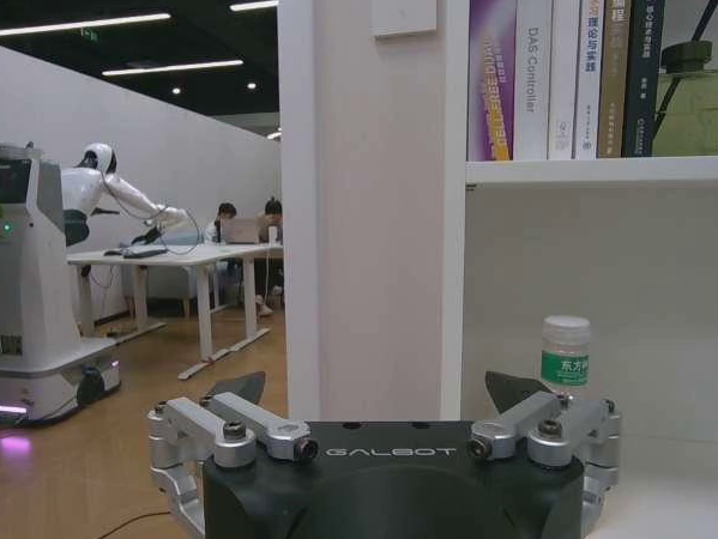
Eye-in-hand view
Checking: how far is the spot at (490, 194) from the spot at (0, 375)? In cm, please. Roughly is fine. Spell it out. two hundred fifty-four centimetres
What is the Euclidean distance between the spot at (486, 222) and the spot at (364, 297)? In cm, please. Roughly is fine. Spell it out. twenty centimetres
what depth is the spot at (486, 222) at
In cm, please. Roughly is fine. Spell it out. sixty-four centimetres
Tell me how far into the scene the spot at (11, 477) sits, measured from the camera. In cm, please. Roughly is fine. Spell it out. one hundred eighty-four centimetres
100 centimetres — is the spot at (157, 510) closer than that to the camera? no
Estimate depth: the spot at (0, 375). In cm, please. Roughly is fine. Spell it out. two hundred twenty-one centimetres
